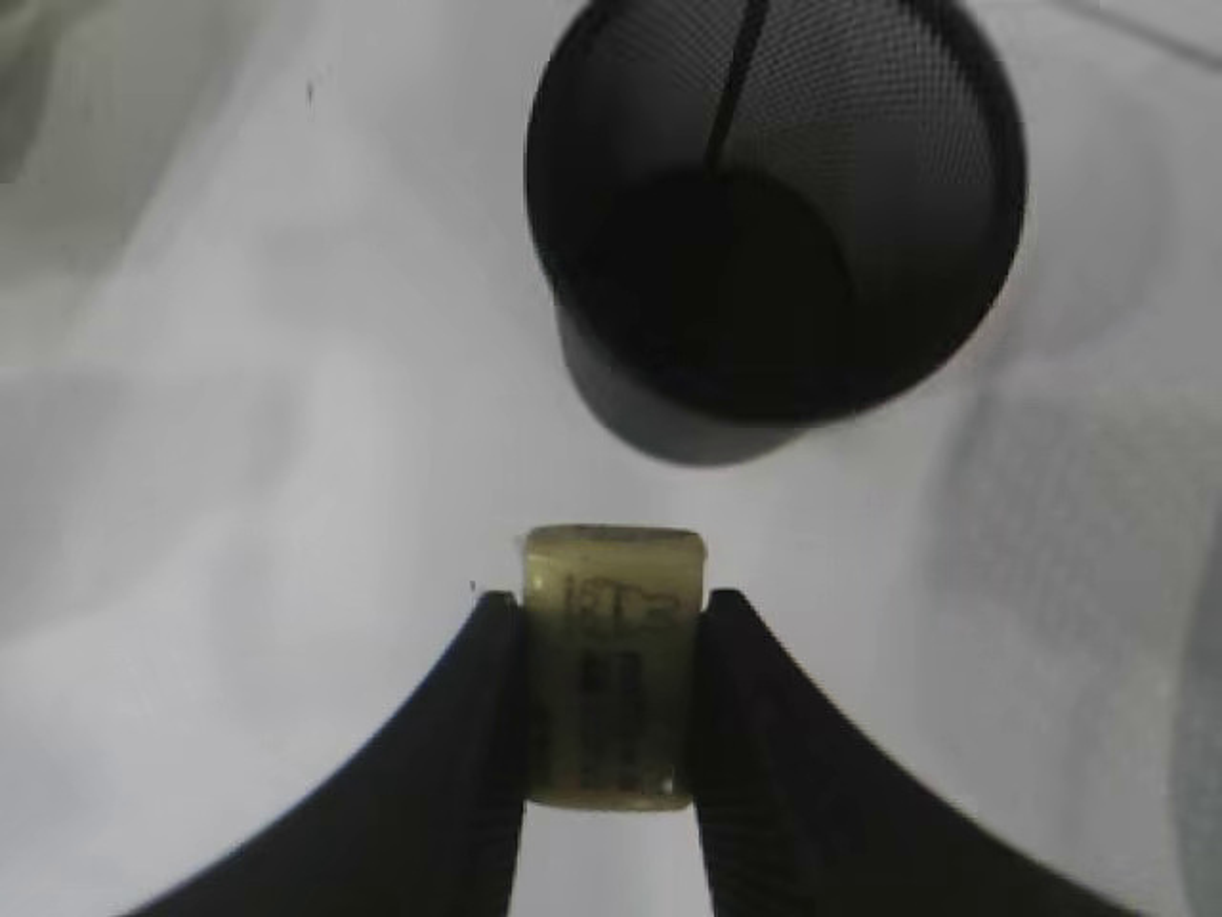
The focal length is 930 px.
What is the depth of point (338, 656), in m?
0.24
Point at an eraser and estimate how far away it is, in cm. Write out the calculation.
Pixel: (611, 671)
Edge pixels: (602, 811), (615, 527)
Size in pixels = √((615 - 602)² + (811 - 527)²) = 284 px
Real size ≈ 3.4 cm
Depth = focal length · real size / size in pixels = 930 · 3.4 / 284 = 11.1 cm
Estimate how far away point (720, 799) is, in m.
0.10
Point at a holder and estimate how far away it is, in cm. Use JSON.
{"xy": [776, 211], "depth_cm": 24.4}
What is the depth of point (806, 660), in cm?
24.3
